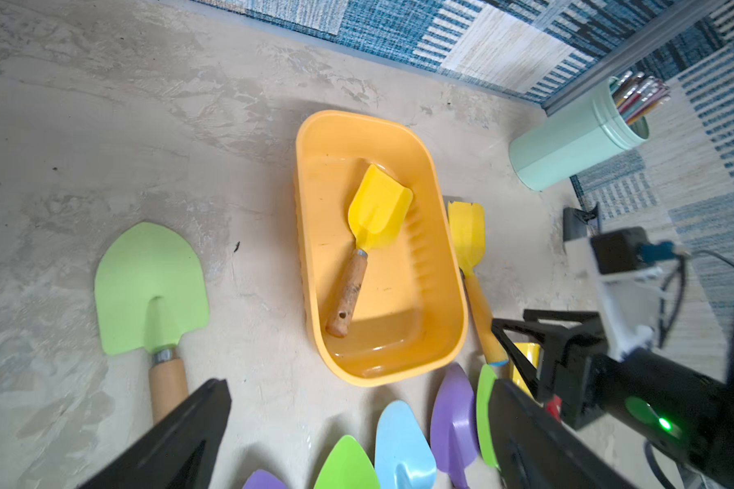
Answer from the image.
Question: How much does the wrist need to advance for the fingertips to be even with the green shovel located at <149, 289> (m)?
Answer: Close to 0.119 m.

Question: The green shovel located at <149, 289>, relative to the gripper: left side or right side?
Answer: The answer is left.

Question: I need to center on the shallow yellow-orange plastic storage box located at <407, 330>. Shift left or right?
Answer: Right, that's it.

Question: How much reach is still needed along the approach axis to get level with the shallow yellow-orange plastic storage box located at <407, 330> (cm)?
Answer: Close to 17.5 cm.

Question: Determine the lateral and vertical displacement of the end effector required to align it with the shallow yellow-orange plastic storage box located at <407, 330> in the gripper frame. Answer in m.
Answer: The gripper should go 0.054 m right and 0.144 m down.

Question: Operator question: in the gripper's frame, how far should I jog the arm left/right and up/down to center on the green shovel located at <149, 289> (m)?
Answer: To line the gripper up with the green shovel located at <149, 289> in its own frame, it should move 0.171 m left and 0.048 m down.

